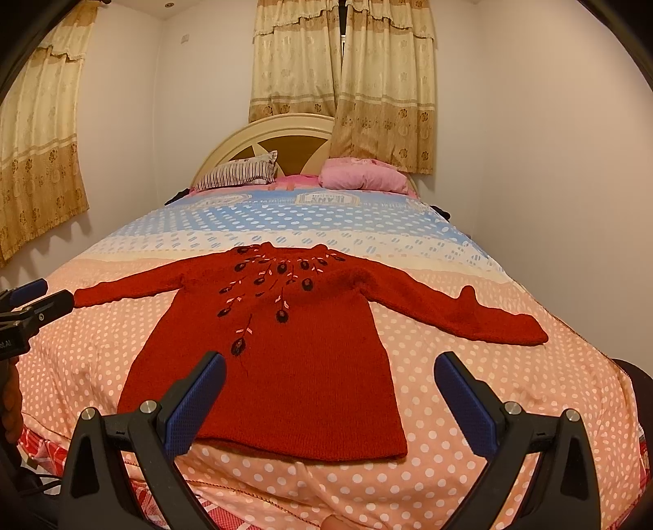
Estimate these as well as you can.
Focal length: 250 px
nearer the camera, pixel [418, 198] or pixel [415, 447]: pixel [415, 447]
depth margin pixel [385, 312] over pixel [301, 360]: 9.9 centimetres
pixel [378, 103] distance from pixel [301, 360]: 196.4 centimetres
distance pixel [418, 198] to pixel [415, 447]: 159.5 centimetres
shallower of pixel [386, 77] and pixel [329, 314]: pixel [329, 314]
